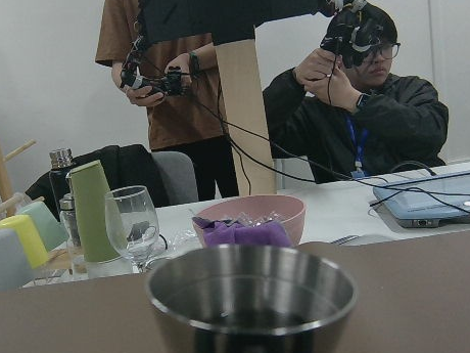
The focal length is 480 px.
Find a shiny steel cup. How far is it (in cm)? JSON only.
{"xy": [249, 315], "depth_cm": 21.8}
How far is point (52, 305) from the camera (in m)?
0.57
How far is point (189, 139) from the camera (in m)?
1.62
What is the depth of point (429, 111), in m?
1.26
